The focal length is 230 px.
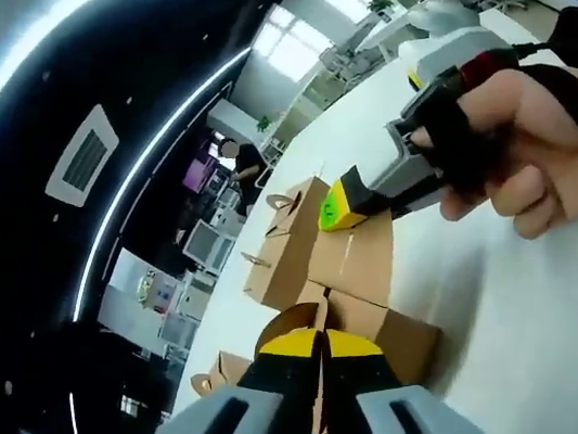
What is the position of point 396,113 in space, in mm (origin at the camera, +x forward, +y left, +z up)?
(389, -208, 211)

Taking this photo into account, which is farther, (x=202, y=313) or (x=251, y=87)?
(x=251, y=87)

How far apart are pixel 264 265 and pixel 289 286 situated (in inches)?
1.78

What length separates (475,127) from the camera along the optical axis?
7.7 centimetres

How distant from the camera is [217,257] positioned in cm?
255.9

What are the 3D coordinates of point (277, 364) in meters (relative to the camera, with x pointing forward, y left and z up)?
(0.078, 0.006, -0.058)

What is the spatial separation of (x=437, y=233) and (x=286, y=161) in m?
0.885

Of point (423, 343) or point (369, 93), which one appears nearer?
point (423, 343)

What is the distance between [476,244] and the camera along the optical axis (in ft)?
0.483

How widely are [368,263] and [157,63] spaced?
3483 mm

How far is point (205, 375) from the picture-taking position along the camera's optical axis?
0.890 ft

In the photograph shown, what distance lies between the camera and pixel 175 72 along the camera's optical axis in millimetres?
2702

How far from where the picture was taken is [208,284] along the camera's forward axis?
3.153m

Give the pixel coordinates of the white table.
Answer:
(515, 358)

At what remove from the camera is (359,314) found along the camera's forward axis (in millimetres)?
117

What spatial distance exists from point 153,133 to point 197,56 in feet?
4.867

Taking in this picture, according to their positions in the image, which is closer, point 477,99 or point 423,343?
point 477,99

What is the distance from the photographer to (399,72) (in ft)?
1.611
